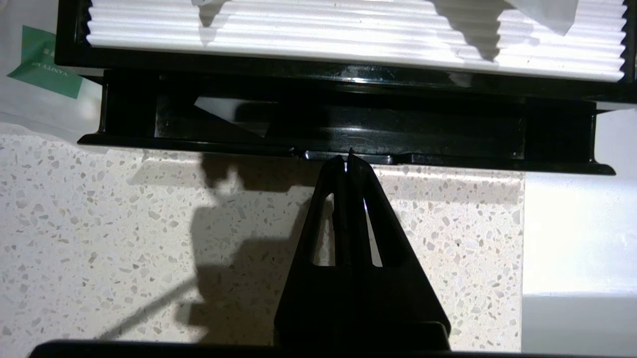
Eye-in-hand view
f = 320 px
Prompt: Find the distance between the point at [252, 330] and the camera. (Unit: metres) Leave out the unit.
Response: 0.181

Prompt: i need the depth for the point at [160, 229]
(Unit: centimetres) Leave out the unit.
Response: 18.0

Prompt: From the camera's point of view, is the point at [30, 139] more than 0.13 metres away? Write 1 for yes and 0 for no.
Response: 1

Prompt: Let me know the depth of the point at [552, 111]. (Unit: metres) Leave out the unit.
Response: 0.142

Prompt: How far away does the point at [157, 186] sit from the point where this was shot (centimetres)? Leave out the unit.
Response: 18.1

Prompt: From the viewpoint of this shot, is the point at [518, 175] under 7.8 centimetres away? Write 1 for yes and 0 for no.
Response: 0

